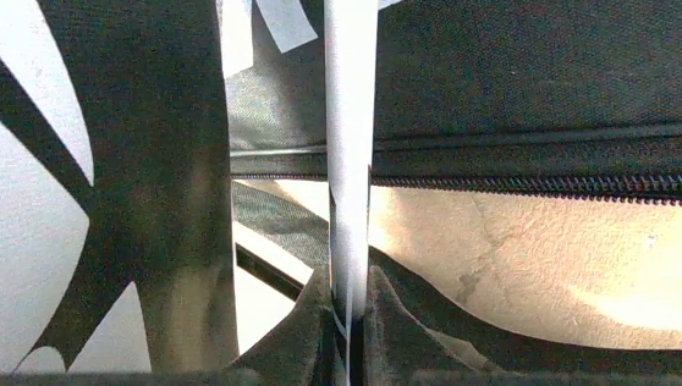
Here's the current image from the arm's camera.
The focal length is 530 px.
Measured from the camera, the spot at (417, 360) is 8.0 cm away.
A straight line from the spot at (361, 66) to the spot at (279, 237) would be 14.5 cm long.
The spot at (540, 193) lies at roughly 12.8 cm from the camera.
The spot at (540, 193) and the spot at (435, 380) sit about 10.5 cm from each other.
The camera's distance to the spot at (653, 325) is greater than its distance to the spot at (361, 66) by 4.8 cm.
